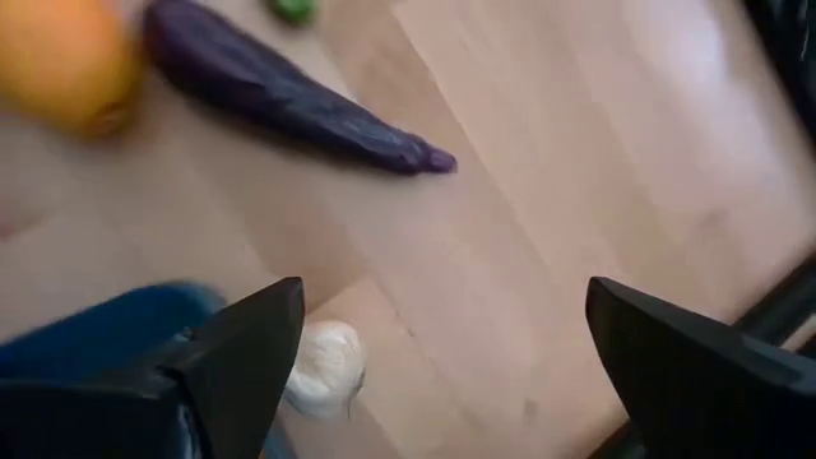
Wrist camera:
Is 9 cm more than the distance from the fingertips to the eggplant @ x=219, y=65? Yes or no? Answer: No
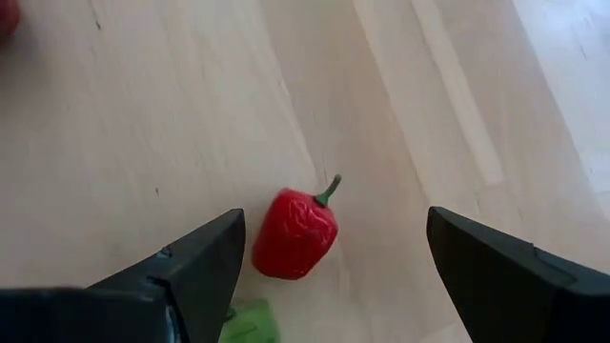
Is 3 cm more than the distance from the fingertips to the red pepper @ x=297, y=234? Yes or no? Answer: Yes
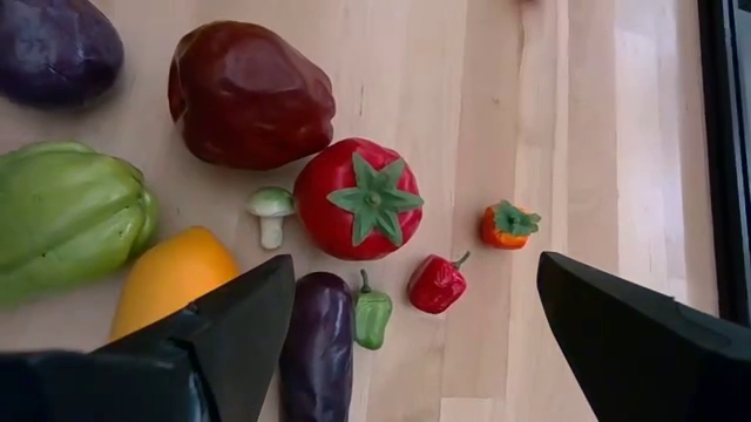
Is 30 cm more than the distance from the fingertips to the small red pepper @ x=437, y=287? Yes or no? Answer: Yes
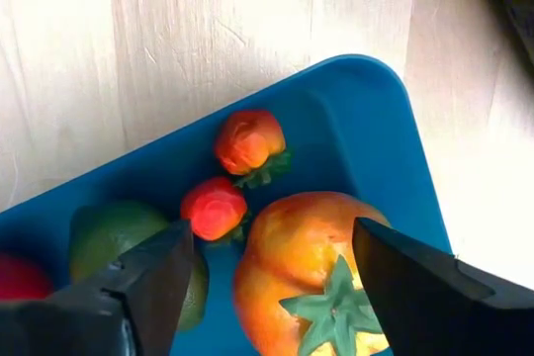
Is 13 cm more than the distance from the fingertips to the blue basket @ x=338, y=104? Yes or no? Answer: Yes
